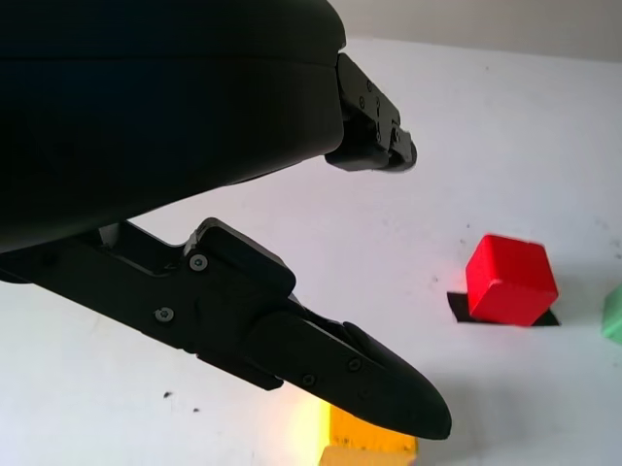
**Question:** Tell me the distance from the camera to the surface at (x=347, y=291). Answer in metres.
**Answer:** 0.300 metres, roughly.

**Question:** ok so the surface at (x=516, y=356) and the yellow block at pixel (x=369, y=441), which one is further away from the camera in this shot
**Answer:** The surface at (x=516, y=356) is the more distant one.

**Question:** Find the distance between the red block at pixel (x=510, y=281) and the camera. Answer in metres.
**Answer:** The camera is 0.257 metres from the red block at pixel (x=510, y=281).

